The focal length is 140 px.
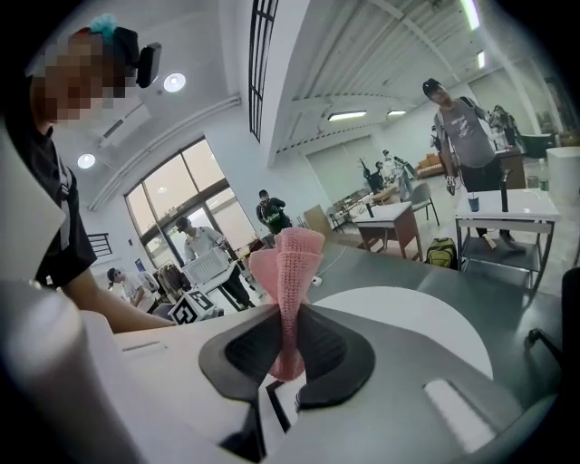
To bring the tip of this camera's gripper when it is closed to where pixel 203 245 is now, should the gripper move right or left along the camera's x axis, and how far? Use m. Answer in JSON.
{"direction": "left", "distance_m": 1.224}

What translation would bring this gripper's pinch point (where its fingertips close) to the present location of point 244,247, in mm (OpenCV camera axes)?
(-1227, 251, 3531)

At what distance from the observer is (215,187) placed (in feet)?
11.604

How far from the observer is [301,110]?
1.995m

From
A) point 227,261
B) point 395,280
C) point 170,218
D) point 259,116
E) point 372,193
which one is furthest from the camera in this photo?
point 372,193

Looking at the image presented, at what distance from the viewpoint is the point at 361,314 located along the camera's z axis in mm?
292

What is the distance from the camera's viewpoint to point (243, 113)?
10.546ft

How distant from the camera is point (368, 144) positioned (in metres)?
4.288

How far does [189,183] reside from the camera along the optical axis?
3.320 meters

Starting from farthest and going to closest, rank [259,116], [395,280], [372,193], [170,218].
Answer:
[372,193] → [170,218] → [259,116] → [395,280]

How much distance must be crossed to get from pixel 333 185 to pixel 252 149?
2.672 meters

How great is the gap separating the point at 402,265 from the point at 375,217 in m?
0.570

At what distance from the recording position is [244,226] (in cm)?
382.6

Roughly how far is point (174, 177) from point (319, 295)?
15.725ft

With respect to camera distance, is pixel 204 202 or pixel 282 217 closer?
pixel 282 217

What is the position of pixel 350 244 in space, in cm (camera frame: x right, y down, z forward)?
(108.0, 13.2, 230.7)

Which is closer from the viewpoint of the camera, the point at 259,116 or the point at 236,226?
the point at 259,116

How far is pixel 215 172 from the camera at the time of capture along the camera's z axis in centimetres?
348.6

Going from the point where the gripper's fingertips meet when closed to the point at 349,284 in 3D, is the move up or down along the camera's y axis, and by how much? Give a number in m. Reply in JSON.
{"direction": "down", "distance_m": 0.469}

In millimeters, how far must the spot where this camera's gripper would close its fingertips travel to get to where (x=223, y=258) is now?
1512

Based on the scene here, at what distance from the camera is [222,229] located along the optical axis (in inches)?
146.25

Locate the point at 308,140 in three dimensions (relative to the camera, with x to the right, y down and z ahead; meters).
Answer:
(0.596, -2.974, 3.714)

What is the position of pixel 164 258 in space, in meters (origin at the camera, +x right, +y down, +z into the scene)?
(-3.716, 0.653, 3.216)

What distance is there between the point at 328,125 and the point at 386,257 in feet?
12.648

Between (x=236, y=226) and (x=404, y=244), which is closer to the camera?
(x=404, y=244)

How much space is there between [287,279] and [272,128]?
275.9cm

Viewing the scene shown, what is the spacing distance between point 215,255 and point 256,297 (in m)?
1.179
